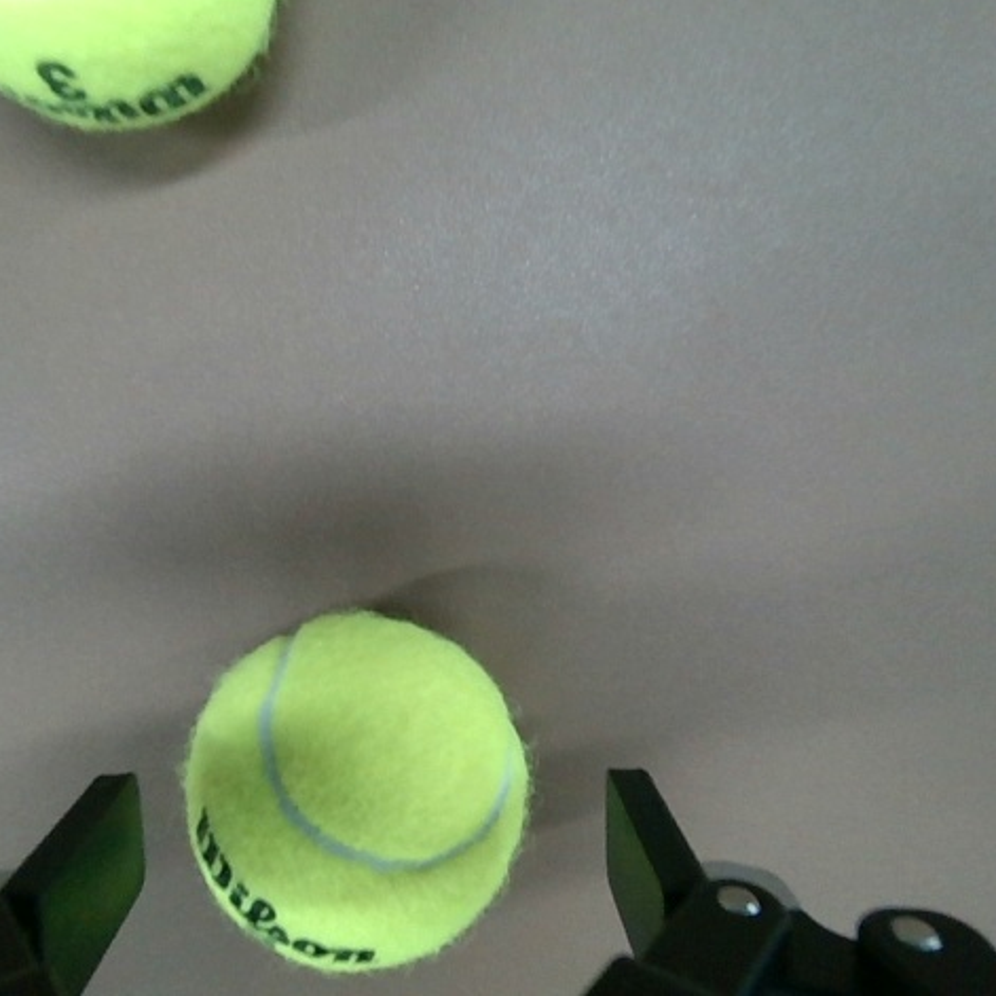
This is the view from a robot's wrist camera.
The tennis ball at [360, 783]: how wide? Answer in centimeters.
My estimate is 6 centimeters.
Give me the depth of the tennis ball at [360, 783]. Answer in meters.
Looks like 0.14 meters.
